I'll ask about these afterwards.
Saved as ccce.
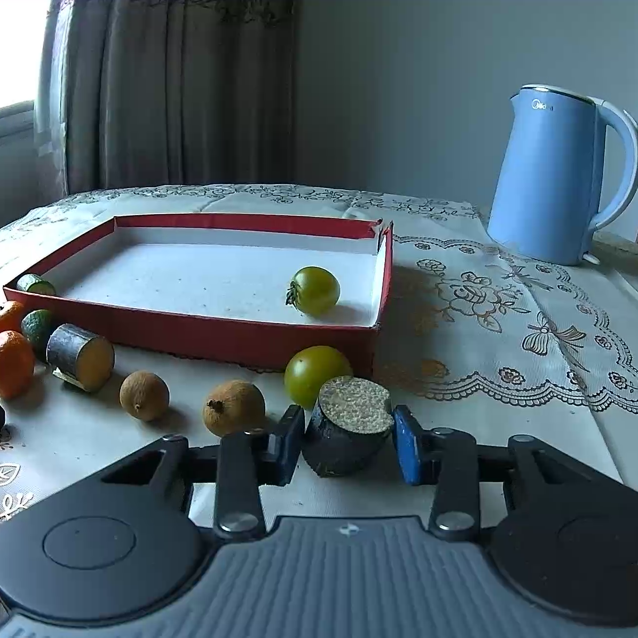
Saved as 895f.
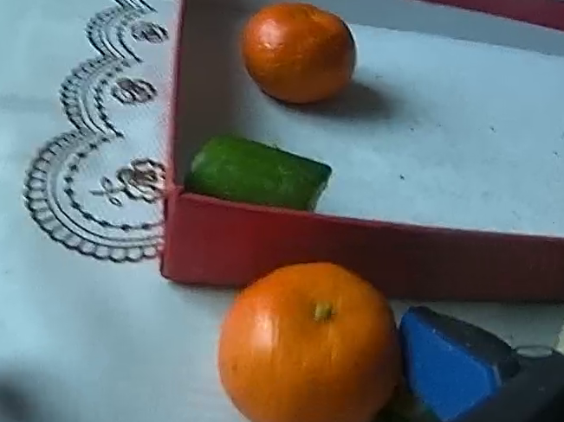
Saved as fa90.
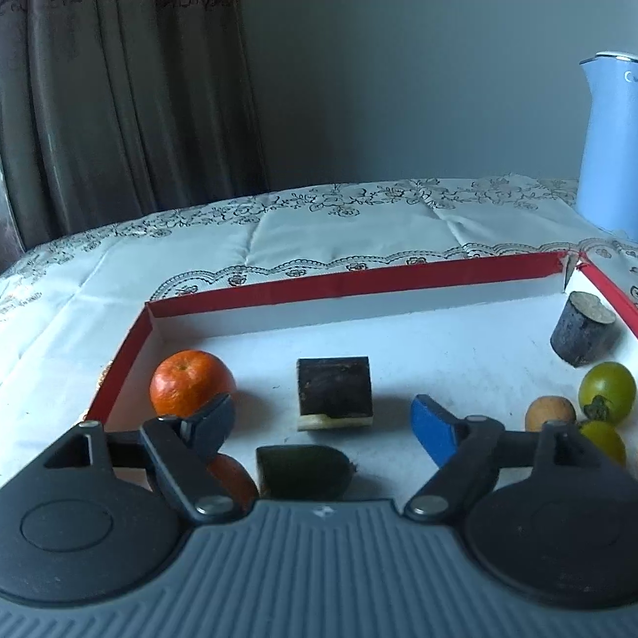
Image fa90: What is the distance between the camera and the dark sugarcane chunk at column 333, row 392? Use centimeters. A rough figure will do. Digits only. 15
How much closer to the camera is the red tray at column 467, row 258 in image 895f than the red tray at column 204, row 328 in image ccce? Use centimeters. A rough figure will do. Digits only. 3
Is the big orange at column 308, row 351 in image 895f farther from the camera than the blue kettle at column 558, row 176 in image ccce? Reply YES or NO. NO
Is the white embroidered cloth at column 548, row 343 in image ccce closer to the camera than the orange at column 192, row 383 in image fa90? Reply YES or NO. NO
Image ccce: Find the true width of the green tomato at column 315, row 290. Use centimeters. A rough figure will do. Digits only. 3
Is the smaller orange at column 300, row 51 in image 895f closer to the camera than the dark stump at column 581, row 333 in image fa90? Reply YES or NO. NO
